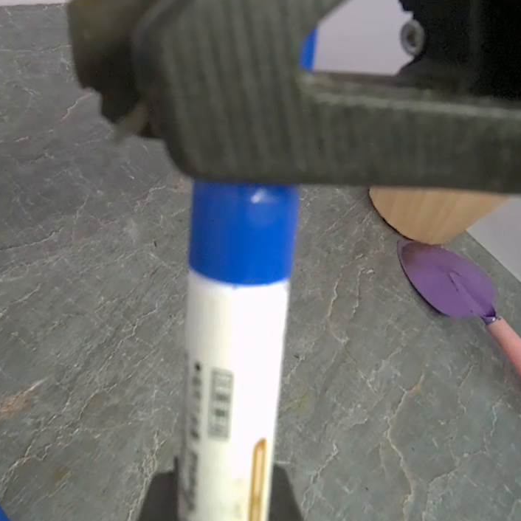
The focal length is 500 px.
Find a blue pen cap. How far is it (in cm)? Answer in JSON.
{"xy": [243, 234], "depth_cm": 5.6}
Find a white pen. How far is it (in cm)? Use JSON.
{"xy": [235, 380], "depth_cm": 6.0}
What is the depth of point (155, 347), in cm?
36.2
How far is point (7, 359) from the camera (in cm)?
32.3
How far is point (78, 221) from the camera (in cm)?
41.3
